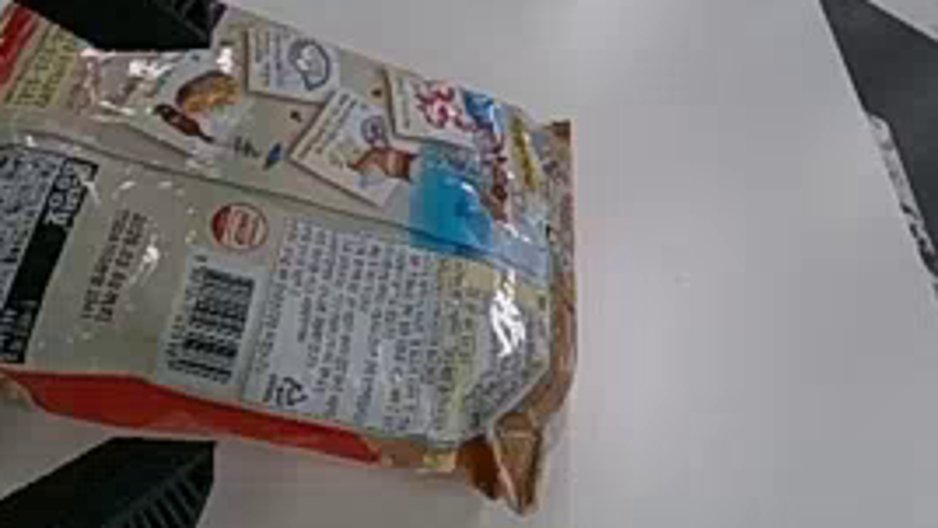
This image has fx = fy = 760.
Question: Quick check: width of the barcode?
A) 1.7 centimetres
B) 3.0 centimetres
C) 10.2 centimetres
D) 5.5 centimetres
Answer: A)

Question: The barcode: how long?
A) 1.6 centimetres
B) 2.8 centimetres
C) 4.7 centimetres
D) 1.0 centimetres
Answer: B)

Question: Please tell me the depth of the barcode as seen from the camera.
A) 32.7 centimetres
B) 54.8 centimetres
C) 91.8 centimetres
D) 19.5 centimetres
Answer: D)

